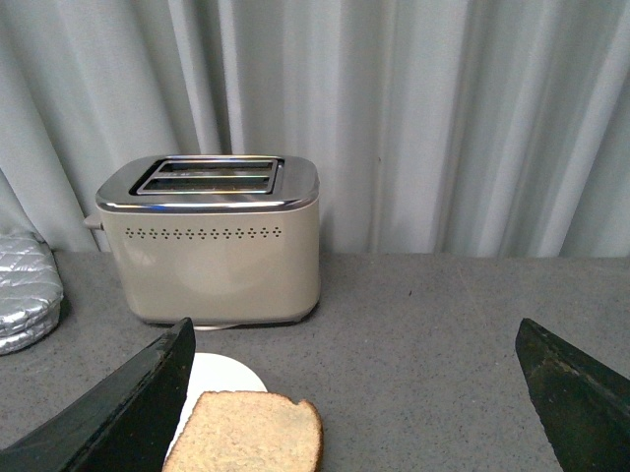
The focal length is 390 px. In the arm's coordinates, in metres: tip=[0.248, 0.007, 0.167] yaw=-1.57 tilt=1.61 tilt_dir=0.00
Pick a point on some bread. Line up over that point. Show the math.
Bread: pixel (254, 432)
Going straight down, the gripper lands: below the image
Offset right in the image ~ -0.071 m
Offset up in the image ~ 0.153 m
Image right, in the arm's axes = (cos(yaw), sin(yaw)) = (cos(-1.57), sin(-1.57)) = (0.001, -1.000)
Image up, in the arm's axes = (-sin(yaw), cos(yaw)) = (1.000, 0.001)
Move = offset right * image right + offset up * image up = -0.071 * (0.001, -1.000) + 0.153 * (1.000, 0.001) = (0.153, 0.071) m
Goal = tip + move = (0.248, 0.007) + (0.153, 0.071) = (0.401, 0.078) m
Length of the move = sqrt(0.153**2 + 0.071**2) = 0.169 m
Lined up before the move (within 0.02 m)? 0.169 >= 0.02, so no
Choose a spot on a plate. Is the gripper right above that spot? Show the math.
Plate: pixel (215, 373)
Going straight down, the gripper lands: below the image
Offset right in the image ~ -0.128 m
Offset up in the image ~ 0.236 m
Image right, in the arm's axes = (cos(yaw), sin(yaw)) = (cos(-1.57), sin(-1.57)) = (0.001, -1.000)
Image up, in the arm's axes = (-sin(yaw), cos(yaw)) = (1.000, 0.001)
Move = offset right * image right + offset up * image up = -0.128 * (0.001, -1.000) + 0.236 * (1.000, 0.001) = (0.236, 0.128) m
Goal = tip + move = (0.248, 0.007) + (0.236, 0.128) = (0.484, 0.135) m
Length of the move = sqrt(0.236**2 + 0.128**2) = 0.268 m
Lined up (within 0.02 m)? 0.268 >= 0.02, so no
